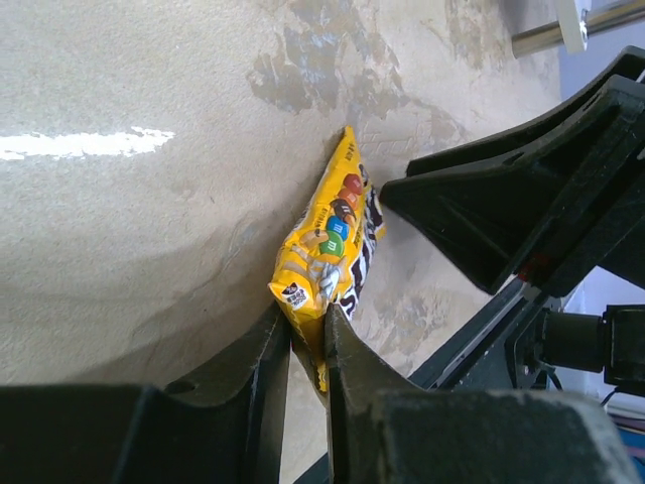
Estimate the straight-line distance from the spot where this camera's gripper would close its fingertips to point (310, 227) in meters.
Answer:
0.03

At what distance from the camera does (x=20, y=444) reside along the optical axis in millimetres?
30

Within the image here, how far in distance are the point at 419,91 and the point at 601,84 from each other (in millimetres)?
125

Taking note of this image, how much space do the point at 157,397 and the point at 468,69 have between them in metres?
0.37

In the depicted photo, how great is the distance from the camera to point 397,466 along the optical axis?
3.0 cm

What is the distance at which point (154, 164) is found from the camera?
136 mm

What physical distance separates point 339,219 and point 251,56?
8.0cm

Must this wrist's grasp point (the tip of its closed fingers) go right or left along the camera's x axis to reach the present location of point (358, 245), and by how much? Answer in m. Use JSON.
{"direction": "right", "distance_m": 0.020}

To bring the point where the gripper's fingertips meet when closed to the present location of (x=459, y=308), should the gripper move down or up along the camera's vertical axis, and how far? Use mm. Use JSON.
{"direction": "down", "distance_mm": 27}

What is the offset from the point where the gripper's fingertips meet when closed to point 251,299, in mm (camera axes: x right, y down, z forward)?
(-25, -1, 19)

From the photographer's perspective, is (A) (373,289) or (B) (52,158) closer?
(B) (52,158)

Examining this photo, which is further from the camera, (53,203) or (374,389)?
(53,203)

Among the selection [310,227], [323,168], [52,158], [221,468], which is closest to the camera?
[221,468]

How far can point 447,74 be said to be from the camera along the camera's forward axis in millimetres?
306

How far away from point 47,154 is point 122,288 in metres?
0.05

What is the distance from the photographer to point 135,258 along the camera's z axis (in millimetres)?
132

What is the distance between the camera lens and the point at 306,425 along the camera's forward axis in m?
0.19

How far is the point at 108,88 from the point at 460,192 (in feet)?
0.49

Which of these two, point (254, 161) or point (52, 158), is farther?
point (254, 161)

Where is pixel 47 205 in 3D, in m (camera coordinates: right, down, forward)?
(-0.082, -0.012, 0.113)

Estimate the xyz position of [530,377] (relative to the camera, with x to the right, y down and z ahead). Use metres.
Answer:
(0.223, 0.146, 0.430)

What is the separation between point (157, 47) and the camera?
5.39 inches

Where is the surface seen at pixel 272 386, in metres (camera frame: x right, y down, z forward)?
(-0.013, 0.033, 0.091)

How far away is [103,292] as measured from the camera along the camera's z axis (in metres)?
0.12

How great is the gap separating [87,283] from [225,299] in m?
0.05

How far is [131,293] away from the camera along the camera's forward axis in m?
0.13

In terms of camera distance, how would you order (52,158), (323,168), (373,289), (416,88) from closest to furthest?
(52,158) < (323,168) < (373,289) < (416,88)
